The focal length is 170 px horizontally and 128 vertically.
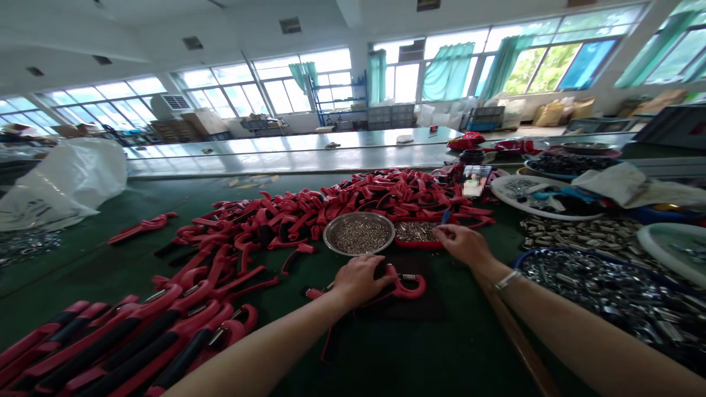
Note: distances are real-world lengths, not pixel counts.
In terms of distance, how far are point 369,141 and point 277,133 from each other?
3199mm

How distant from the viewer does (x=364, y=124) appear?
4922mm

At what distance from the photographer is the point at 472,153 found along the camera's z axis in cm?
55.5

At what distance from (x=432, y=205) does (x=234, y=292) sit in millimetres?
571

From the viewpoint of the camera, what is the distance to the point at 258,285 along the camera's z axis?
1.221 feet

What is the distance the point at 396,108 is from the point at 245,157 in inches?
232.10

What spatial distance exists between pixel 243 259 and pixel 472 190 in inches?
28.89

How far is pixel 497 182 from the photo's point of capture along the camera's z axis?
0.647 m

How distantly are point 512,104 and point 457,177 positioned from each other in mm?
5646

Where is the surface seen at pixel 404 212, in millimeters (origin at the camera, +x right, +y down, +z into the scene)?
(138, 44, 515)

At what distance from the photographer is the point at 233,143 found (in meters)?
5.699

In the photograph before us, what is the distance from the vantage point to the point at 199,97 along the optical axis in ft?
16.971

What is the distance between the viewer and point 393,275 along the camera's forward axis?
13.40 inches

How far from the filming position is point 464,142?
1124mm

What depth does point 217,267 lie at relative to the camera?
396 mm

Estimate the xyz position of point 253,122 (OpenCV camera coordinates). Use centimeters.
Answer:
(-354.2, -350.5, 580.0)

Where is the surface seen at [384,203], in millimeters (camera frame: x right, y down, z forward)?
(81, 12, 535)
